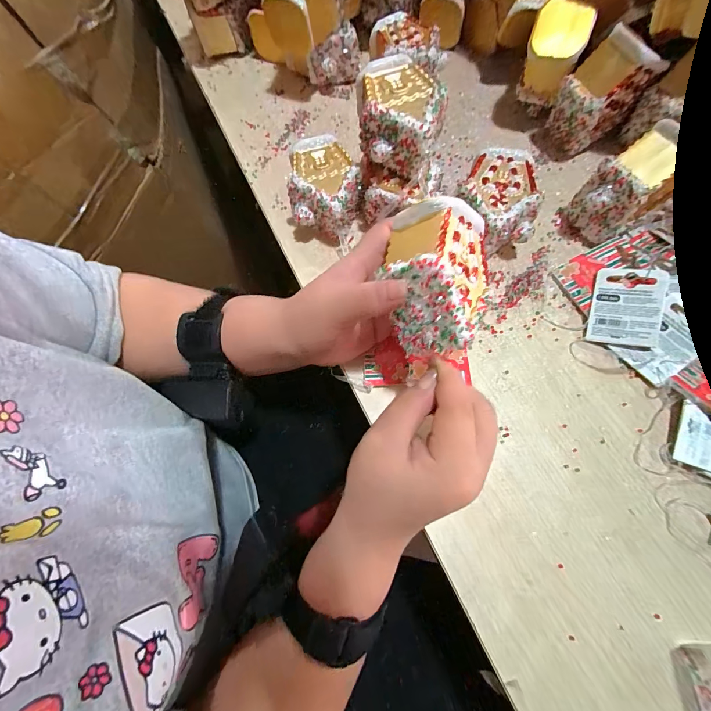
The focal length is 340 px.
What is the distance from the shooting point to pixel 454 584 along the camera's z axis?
0.221m

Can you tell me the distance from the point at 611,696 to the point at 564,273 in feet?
0.931

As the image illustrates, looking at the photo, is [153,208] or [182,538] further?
[153,208]

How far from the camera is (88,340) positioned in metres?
0.243

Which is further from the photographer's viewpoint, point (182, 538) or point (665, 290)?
point (665, 290)

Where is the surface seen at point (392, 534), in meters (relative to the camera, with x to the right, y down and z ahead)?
(0.021, 0.104, 0.198)

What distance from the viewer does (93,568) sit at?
0.184 meters

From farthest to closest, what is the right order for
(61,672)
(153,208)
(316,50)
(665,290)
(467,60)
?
(153,208)
(467,60)
(316,50)
(665,290)
(61,672)

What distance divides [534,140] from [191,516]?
45.8 centimetres

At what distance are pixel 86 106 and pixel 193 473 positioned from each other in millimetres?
478

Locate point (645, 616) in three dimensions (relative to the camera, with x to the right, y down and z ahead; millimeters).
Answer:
(178, 160, 210)

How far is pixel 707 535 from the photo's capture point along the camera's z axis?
22.2 centimetres

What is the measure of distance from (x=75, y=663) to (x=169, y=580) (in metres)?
0.050

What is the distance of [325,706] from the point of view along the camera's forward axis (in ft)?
0.643

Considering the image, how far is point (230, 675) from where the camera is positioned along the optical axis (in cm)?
21.7

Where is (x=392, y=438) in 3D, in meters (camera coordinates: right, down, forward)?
(0.020, 0.046, 0.189)

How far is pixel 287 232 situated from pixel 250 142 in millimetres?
130

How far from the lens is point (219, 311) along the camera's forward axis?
26.1 centimetres

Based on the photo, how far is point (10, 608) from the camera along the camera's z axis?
0.147 meters

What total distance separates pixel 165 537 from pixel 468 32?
0.567 m

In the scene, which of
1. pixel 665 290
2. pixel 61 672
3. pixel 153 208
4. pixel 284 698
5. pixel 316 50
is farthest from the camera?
pixel 153 208

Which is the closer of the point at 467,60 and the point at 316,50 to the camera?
the point at 316,50

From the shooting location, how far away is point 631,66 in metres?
0.276
